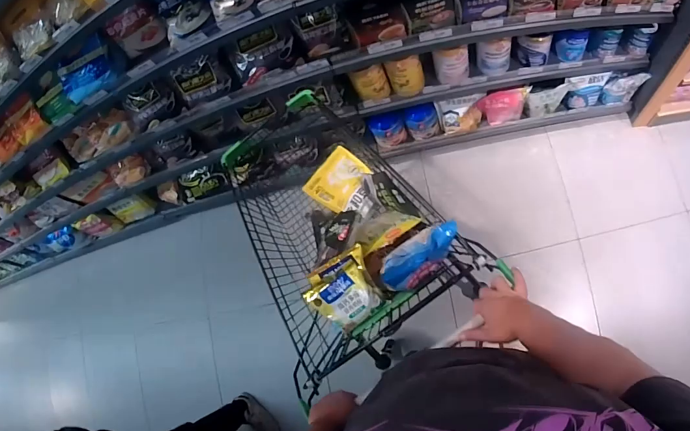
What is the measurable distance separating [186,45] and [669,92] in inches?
70.99

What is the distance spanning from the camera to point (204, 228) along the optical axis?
6.440ft

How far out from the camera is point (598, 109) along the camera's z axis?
4.983ft

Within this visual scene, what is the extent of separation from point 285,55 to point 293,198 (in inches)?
20.37

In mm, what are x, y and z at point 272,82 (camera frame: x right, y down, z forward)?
(-236, -423, 1229)

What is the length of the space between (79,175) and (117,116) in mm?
477

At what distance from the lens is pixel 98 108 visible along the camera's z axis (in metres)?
1.247

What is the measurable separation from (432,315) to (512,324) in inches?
40.63

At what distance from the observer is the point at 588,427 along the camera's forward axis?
0.242 m

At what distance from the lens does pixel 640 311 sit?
1.384 metres

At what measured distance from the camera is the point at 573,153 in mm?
1591

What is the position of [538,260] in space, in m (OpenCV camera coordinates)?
(0.821, 0.189, 1.573)

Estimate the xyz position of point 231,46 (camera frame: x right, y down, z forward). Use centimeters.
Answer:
(-35.9, -51.8, 113.4)

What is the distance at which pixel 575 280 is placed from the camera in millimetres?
1502

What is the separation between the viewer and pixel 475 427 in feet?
0.978

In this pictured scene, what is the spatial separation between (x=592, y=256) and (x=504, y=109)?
0.733 metres

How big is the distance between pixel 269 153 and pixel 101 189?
903 millimetres

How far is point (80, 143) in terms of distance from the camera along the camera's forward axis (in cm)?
138.1
